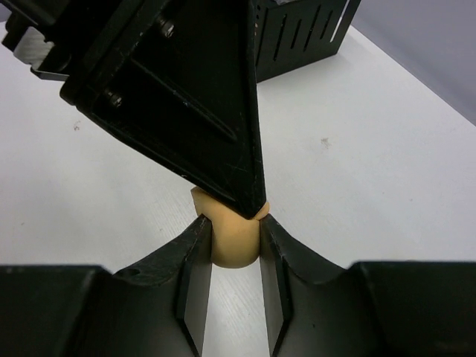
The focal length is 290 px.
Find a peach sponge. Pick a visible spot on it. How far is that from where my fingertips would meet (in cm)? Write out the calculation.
Where the fingertips would meet: at (235, 218), depth ≈ 14.9 cm
Peach sponge: at (234, 242), depth ≈ 12.9 cm
Ahead = object depth - fingertip depth = 12.9 - 14.9 = -2.0 cm
Right of the fingertips ≈ 0.0 cm
Down from the fingertips ≈ 0.8 cm
Distance = √(ahead² + right² + down²) = √((-2.0)² + 0.0² + 0.8²) = 2.2 cm
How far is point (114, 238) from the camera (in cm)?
33.2
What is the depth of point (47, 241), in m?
0.32
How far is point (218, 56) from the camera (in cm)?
10.4
